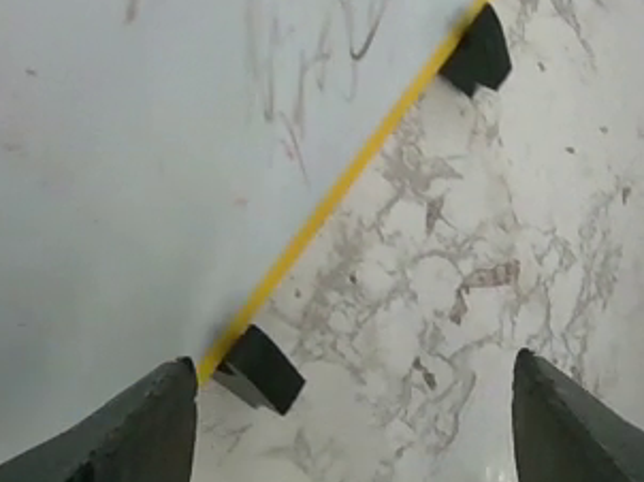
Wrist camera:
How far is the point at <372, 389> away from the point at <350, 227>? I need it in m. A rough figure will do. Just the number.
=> 0.06
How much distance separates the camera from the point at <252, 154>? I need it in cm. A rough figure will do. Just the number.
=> 24
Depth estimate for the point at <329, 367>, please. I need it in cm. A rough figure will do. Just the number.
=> 28
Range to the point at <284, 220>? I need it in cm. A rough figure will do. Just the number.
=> 26
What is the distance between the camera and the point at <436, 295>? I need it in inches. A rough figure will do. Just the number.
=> 12
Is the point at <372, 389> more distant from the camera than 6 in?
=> Yes
